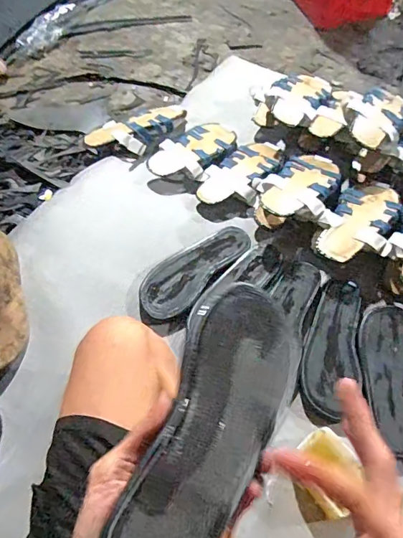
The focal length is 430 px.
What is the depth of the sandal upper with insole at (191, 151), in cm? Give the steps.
Edges: (159, 177), (220, 124)
True size ≈ 17.2 cm
Apparent size = √((220 - 159)² + (177 - 124)²) = 81 px
Depth = focal length · true size / apparent size = 430 · 17.2 / 81 = 91.3 cm
